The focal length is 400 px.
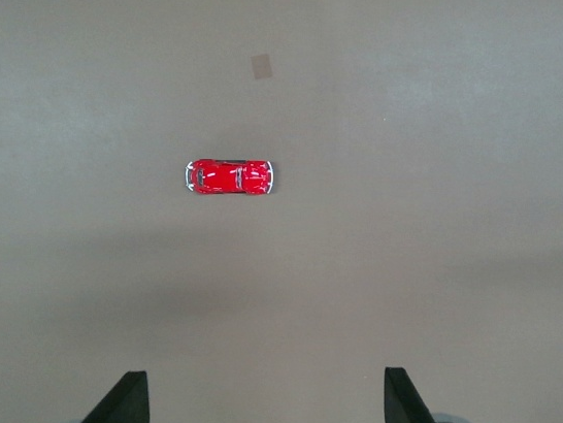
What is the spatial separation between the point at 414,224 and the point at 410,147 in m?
0.107

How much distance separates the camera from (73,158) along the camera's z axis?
554 mm

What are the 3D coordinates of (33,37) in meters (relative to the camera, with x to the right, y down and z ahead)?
(-0.321, -0.225, 0.531)

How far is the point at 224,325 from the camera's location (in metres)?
0.586

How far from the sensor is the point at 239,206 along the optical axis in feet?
1.830

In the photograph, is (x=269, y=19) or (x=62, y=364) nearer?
(x=269, y=19)

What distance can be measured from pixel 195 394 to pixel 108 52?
502 mm

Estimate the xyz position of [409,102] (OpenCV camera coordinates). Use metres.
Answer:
(0.170, -0.144, 0.529)

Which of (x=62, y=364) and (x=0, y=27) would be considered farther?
(x=62, y=364)

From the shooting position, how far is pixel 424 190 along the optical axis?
0.546 m

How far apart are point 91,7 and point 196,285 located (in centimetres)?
39.0

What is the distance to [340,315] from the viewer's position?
22.75 inches

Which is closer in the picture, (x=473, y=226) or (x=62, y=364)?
(x=473, y=226)

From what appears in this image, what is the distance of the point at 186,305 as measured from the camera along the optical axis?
582 millimetres

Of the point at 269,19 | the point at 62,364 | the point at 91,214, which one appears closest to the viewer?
the point at 269,19

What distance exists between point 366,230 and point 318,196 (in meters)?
0.084

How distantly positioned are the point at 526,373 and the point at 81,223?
27.26 inches

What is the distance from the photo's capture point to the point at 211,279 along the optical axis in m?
0.575

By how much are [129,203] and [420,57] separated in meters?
0.438

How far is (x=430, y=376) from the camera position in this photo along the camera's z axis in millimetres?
589

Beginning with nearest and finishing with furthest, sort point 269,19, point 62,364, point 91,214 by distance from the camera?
1. point 269,19
2. point 91,214
3. point 62,364

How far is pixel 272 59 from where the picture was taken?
1.727ft

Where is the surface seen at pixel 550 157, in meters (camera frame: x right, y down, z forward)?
(0.367, -0.074, 0.534)
